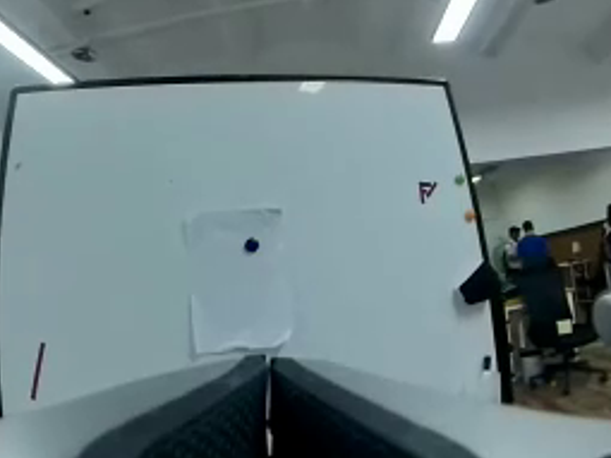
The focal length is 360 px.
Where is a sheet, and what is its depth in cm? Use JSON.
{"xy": [240, 279], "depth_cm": 78.9}
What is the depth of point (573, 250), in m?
4.361
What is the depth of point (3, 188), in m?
0.780
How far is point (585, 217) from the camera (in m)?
4.396
